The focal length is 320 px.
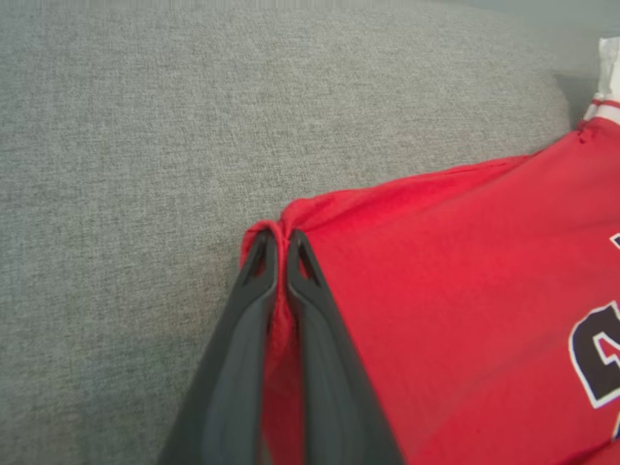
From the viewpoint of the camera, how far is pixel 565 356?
5.73 inches

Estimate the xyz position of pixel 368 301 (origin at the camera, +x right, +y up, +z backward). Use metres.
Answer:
(0.023, -0.028, -0.132)

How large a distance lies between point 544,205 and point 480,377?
0.103 meters

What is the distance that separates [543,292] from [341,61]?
0.156 meters

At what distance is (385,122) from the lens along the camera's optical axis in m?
0.173

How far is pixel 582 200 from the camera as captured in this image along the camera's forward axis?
7.49 inches

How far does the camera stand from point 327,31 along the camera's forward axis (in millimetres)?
189

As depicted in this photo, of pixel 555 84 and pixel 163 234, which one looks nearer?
pixel 163 234

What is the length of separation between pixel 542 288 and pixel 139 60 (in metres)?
0.220

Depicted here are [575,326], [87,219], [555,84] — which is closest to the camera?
[87,219]

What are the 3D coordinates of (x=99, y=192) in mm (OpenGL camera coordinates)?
(-82, 15, -114)

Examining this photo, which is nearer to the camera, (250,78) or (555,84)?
(250,78)

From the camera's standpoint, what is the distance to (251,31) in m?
0.171

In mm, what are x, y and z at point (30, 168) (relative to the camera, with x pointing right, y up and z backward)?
(-108, 25, -108)

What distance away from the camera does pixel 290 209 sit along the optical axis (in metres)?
0.132

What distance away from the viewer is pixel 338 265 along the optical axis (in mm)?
134

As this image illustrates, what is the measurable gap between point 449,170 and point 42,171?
0.611 ft

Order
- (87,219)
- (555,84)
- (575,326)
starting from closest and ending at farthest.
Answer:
1. (87,219)
2. (575,326)
3. (555,84)

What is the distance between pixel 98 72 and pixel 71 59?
0.048ft

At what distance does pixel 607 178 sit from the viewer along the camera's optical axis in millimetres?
204

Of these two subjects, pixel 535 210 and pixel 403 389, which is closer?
pixel 403 389

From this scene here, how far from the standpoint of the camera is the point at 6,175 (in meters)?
0.105

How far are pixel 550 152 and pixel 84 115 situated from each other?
250mm
